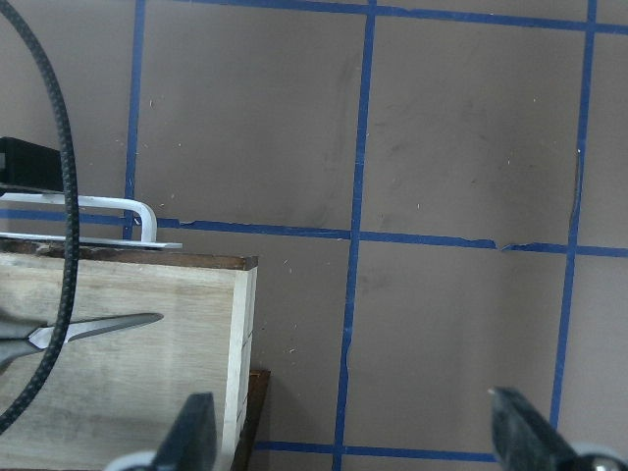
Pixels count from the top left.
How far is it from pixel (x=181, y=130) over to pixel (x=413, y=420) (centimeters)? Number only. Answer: 40.3
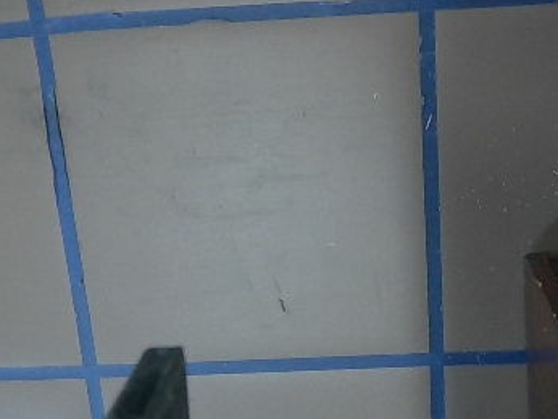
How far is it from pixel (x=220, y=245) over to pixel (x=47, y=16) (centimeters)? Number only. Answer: 17.9
